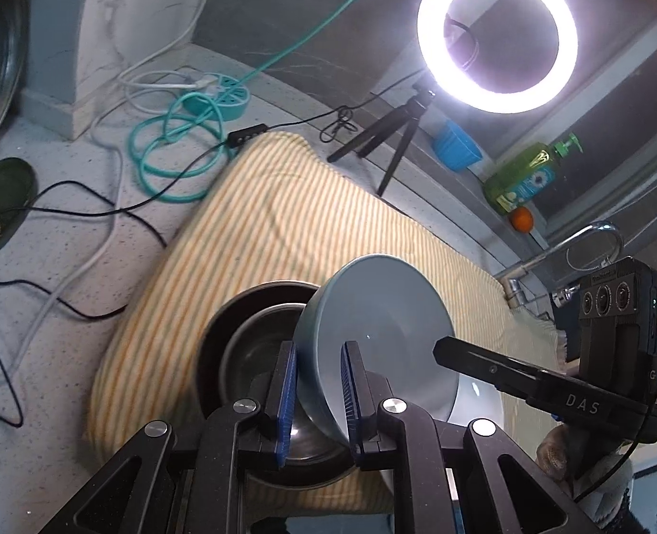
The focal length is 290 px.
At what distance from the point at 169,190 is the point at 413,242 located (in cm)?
34.6

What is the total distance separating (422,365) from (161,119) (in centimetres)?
42.5

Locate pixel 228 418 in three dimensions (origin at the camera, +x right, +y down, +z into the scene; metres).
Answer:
(-0.027, 0.042, 0.070)

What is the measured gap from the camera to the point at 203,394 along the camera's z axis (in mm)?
142

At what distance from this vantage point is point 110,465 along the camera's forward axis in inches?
1.78

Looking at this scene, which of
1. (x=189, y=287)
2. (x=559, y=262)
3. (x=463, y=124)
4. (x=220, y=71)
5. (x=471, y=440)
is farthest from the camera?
(x=559, y=262)

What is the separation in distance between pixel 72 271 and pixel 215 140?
0.848 ft

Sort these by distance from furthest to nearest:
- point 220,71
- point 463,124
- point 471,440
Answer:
point 463,124, point 220,71, point 471,440

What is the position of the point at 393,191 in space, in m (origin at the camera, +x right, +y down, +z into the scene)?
(0.123, -0.144, 0.535)

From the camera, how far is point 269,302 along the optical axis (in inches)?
7.49

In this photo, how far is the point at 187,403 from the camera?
18.8 cm

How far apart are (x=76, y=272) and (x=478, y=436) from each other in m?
0.286

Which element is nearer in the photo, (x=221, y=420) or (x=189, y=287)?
(x=221, y=420)

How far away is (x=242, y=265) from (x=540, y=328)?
0.699 metres

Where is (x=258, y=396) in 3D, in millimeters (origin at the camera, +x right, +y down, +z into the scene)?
(-21, 40, 83)

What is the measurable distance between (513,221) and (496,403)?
509mm

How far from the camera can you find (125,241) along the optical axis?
0.784ft

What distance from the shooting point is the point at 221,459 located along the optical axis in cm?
5.4

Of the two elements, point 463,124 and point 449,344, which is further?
point 463,124

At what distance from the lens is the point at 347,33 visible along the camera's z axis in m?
0.365

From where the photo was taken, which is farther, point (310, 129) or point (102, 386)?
point (310, 129)

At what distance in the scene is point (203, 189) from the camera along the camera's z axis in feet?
1.037

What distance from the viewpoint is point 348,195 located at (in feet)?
1.317
